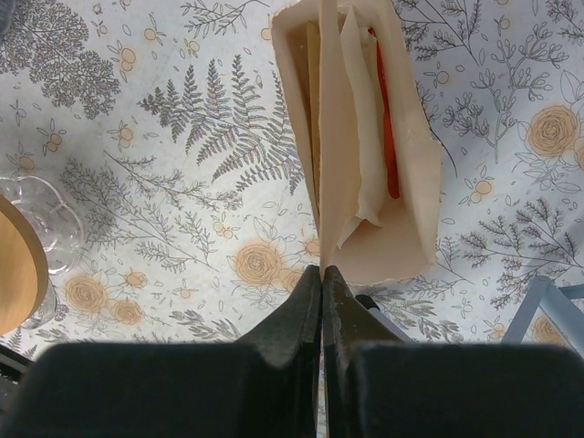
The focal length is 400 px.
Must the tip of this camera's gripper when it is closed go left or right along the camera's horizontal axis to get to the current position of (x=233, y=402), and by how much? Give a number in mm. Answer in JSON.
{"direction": "left", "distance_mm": 16}

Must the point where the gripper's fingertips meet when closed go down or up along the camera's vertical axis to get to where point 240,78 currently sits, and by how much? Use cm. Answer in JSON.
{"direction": "up", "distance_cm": 12.8}

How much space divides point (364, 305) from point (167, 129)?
8.64 inches

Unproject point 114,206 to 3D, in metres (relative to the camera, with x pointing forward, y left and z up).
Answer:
(0.356, 0.153, 0.011)

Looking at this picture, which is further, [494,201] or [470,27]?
[494,201]

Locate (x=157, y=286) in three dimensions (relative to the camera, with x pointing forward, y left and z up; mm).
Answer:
(379, 125, -64)

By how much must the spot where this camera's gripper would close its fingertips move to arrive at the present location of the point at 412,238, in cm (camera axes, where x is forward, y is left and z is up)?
(6.6, -5.6, 0.9)

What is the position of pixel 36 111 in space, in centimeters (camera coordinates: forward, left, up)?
(33.7, 20.7, 8.7)

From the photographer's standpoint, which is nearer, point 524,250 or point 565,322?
point 565,322

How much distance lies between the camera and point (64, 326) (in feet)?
1.33

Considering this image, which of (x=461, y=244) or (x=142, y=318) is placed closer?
(x=461, y=244)

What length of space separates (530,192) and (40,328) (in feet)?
1.56

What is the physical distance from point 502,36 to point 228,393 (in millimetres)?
324

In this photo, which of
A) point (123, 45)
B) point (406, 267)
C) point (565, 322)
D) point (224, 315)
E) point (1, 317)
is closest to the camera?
point (406, 267)

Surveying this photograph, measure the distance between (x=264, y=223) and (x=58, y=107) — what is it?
189 mm

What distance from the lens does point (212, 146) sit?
32.8 cm

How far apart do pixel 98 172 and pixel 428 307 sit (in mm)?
313

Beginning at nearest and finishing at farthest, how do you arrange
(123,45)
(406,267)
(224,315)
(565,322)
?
(406,267) → (565,322) → (123,45) → (224,315)

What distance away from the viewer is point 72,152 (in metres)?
0.34

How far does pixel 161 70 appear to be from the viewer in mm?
313

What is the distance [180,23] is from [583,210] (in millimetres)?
352

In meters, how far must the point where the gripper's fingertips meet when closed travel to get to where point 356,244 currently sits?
0.08

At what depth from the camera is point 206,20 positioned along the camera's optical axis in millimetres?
297

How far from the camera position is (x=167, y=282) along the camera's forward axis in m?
0.38

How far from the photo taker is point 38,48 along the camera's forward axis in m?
0.32

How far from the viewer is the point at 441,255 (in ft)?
1.10

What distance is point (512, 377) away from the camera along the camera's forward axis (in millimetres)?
30
